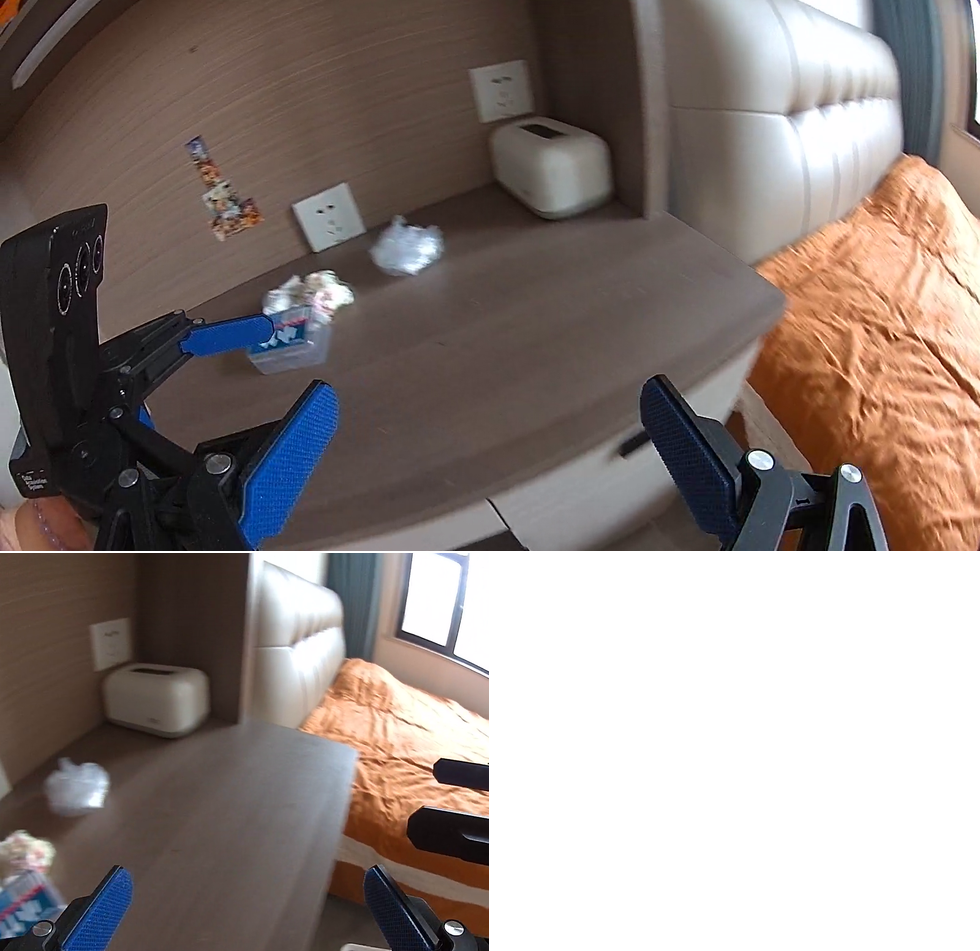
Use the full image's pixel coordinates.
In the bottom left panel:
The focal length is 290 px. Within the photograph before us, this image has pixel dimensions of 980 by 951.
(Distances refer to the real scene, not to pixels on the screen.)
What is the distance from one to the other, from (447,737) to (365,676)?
62.6cm

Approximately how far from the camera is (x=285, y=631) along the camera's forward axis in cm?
74.0

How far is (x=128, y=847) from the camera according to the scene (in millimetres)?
259

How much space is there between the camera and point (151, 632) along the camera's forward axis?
0.480 metres

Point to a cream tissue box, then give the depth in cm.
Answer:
(156, 699), 40.9 cm

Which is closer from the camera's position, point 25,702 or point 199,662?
point 25,702

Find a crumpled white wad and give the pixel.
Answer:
[77, 787]

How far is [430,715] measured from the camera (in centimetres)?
144.6

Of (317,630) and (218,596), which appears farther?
(317,630)

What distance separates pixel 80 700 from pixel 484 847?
0.517 m

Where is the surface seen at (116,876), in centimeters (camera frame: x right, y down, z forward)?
(-4.9, 4.6, 9.3)

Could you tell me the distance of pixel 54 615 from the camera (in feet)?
1.042

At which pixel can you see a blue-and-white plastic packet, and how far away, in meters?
(14, 908), 0.143 meters

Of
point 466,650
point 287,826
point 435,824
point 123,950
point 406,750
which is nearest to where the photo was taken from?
point 435,824

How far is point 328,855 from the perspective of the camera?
0.268m

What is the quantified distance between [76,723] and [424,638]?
2580mm

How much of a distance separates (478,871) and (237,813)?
810 mm

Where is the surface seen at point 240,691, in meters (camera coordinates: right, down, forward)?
(-0.007, -0.101, 0.470)

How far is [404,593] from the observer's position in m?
1.846

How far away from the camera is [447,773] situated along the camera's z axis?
6.45 inches

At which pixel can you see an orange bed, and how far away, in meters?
(420,742), 1.128 meters
